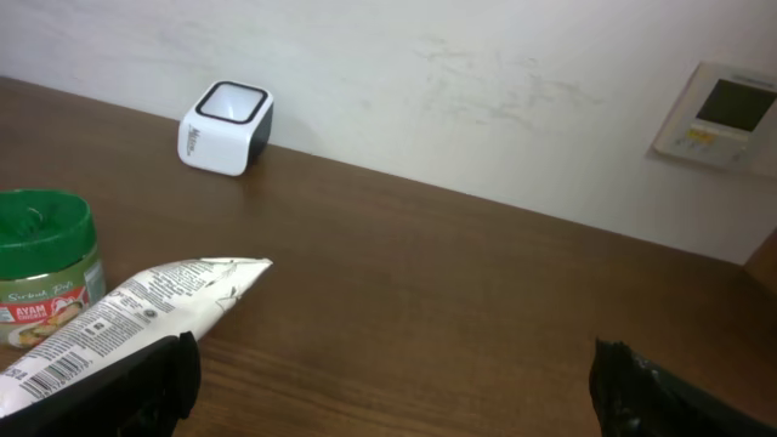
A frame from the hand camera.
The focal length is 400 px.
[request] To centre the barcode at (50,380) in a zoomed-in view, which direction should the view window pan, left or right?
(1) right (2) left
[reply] (2)
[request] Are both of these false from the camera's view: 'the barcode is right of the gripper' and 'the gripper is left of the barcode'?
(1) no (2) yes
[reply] (2)
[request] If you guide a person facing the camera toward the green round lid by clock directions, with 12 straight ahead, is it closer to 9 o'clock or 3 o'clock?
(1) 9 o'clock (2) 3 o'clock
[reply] (2)
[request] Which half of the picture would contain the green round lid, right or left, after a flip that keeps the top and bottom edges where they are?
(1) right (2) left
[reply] (1)
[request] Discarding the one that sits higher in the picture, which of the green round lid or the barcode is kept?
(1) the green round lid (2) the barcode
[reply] (2)
